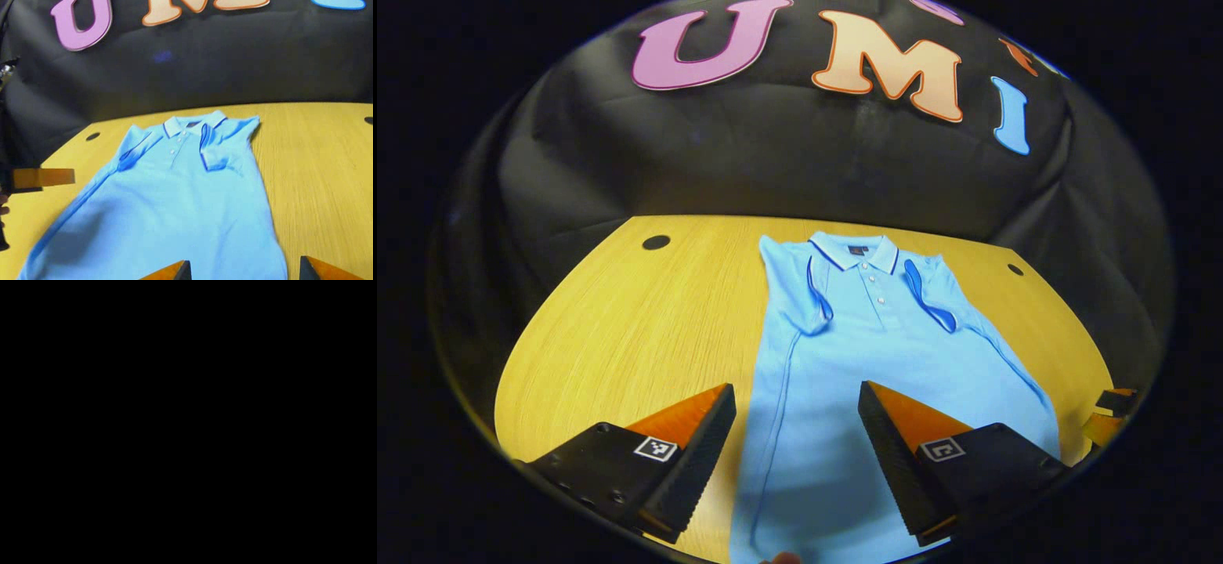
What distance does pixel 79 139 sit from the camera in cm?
73.4

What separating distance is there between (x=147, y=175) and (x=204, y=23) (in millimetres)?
476

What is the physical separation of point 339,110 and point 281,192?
0.379 meters

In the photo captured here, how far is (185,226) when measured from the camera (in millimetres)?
278

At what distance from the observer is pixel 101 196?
39.2cm

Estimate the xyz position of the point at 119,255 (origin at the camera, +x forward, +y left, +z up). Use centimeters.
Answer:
(25.6, 10.3, -17.0)

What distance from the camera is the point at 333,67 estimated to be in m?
0.500

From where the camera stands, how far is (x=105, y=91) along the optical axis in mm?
734

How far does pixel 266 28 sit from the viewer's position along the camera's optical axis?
506mm

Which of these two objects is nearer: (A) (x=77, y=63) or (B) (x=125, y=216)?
(B) (x=125, y=216)

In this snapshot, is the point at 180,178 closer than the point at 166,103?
Yes

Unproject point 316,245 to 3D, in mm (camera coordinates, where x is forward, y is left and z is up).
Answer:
(186, -139, -132)

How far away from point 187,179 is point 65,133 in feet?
2.297

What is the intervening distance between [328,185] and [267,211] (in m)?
0.107

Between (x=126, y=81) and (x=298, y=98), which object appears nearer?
(x=298, y=98)

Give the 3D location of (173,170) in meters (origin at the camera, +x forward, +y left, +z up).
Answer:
(0.406, 0.024, -0.063)

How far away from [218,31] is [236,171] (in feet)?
1.469

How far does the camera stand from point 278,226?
9.07 inches

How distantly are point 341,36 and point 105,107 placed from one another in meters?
0.804

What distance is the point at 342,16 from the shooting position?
415 mm

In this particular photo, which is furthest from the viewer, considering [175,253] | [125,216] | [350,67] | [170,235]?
[350,67]

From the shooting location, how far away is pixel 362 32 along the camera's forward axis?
0.416 meters

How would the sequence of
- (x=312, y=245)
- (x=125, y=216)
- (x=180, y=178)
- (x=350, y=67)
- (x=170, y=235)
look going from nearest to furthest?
(x=312, y=245) → (x=170, y=235) → (x=125, y=216) → (x=180, y=178) → (x=350, y=67)
